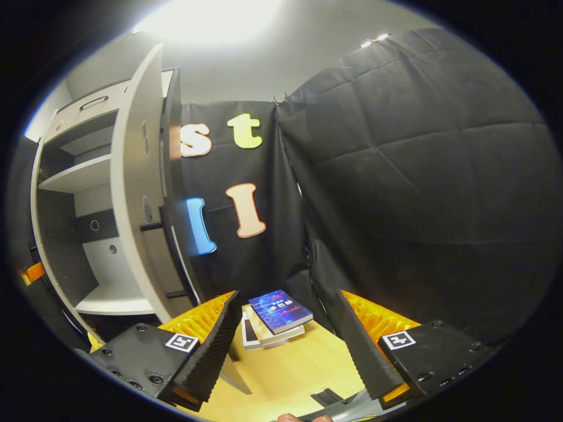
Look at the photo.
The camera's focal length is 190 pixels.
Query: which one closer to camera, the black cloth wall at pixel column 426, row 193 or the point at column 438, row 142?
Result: point at column 438, row 142
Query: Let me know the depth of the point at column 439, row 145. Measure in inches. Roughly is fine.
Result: 14
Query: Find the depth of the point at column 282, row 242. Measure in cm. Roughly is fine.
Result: 106
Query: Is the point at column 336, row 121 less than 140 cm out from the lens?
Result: Yes.
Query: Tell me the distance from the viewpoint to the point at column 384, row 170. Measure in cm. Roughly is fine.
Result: 55
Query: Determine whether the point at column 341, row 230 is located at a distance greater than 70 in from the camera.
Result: No.
